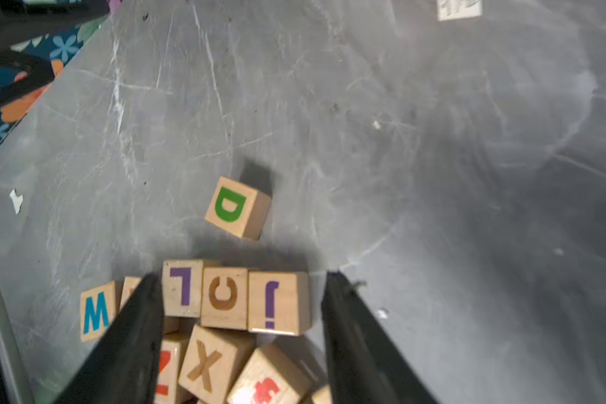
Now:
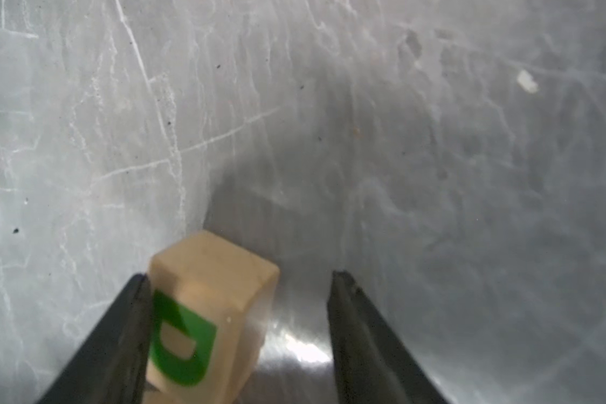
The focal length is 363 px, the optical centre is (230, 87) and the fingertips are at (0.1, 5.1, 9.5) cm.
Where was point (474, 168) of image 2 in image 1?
[355, 158]
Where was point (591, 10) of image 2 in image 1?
[400, 99]
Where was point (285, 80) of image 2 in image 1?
[283, 119]
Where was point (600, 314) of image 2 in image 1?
[397, 218]
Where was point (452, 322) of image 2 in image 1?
[339, 223]
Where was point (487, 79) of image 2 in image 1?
[362, 123]
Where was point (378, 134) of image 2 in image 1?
[318, 143]
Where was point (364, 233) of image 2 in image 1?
[308, 185]
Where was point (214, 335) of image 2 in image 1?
[245, 201]
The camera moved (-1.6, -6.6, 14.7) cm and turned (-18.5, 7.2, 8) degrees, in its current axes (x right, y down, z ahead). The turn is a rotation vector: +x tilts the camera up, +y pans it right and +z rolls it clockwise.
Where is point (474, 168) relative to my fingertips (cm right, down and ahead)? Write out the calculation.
Match in image 1: (355, 158)
Lens distortion: small
With the camera's turn undone = (355, 158) rotated by (18.5, -7.2, -8) degrees = (306, 25)
Disparity in x = 306 − 474 = -168 px
Pixels from centre = 306 − 230 = 76 px
Depth = (focal length × move right − pixels from centre × move ahead) / disparity = (363 × (-1.6) − 76 × 14.7) / (-168) = (-580.8 − 1117.2) / (-168) = -1698 / (-168) = 10.1 cm
Right of the camera ≈ 6.8 cm
Down from the camera ≈ 2.1 cm
Offset = (right, down, depth) − fingertips = (6.8, 2.1, 10.1) − (0.1, 5.1, 9.5) = (6.7, -3.0, 0.6) cm
Between the fingers? no
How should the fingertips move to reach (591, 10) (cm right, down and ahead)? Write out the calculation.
Match in image 1: (400, 99)
Lens distortion: small
With the camera's turn undone = (400, 99) rotated by (18.5, -7.2, -8) degrees = (346, -40)
Disparity in x = 346 − 591 = -245 px
Pixels from centre = 346 − 230 = 116 px
Depth = (focal length × move right − pixels from centre × move ahead) / disparity = (363 × (-1.6) − 116 × 14.7) / (-245) = (-580.8 − 1705.2) / (-245) = -2286 / (-245) = 9.3 cm
Right of the camera ≈ 9.3 cm
Down from the camera ≈ -1.8 cm
Offset = (right, down, depth) − fingertips = (9.3, -1.8, 9.3) − (0.1, 5.1, 9.5) = (9.2, -6.9, -0.2) cm
Between the fingers? no
